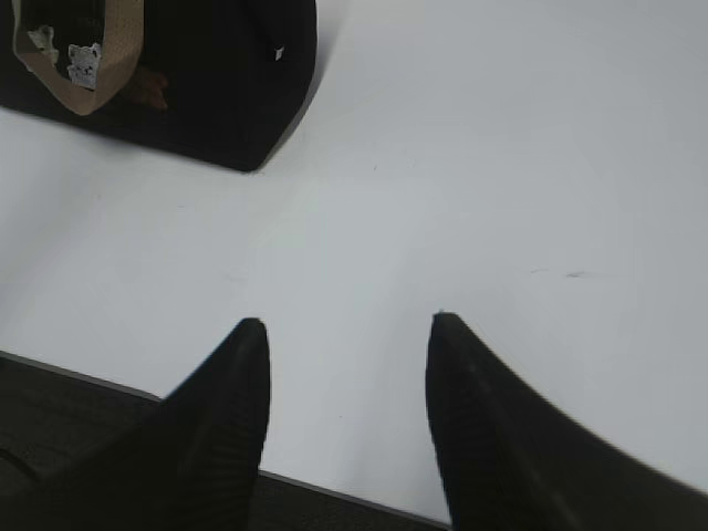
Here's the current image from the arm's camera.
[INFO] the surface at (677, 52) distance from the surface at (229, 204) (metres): 0.425
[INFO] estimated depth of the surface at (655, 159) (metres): 0.433
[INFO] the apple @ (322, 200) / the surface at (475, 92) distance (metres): apple not visible
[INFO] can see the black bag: yes
